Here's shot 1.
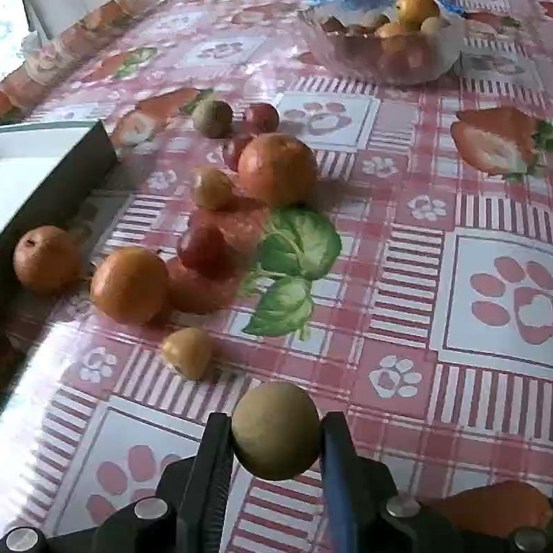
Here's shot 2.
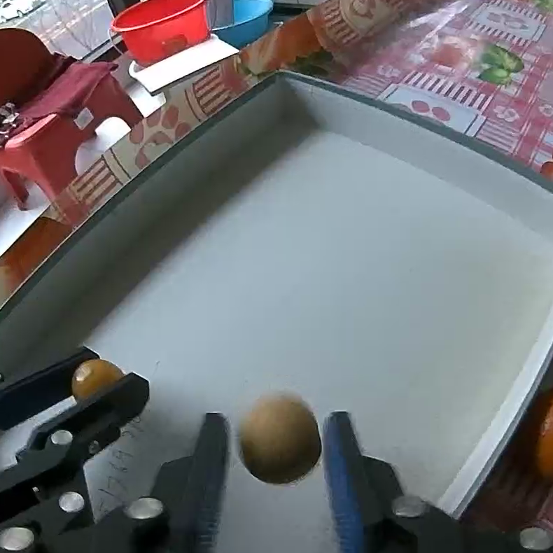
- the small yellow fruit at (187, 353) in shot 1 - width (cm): 2
